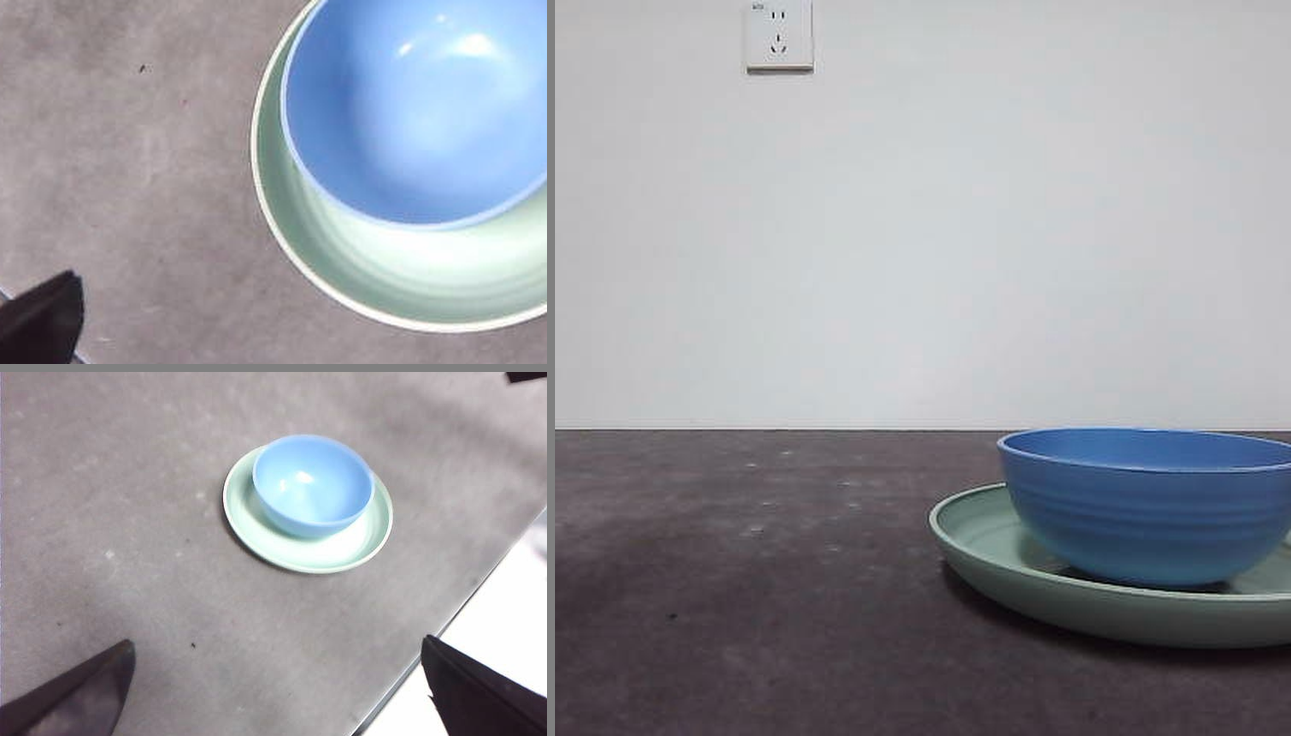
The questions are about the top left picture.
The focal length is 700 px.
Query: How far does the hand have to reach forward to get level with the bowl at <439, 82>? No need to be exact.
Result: 9 inches
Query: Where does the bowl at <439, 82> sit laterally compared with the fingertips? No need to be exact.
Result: right: 2 inches
